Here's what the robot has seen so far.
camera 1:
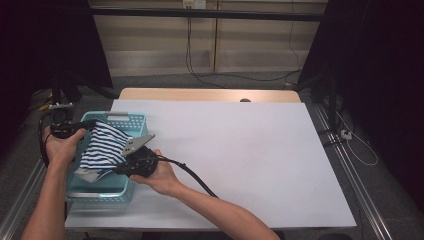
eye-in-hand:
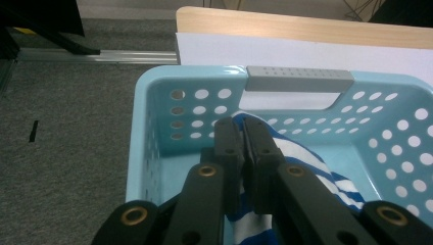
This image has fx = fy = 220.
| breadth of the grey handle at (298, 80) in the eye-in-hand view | 15 millimeters |
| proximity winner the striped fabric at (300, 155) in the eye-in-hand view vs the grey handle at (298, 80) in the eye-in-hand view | the striped fabric |
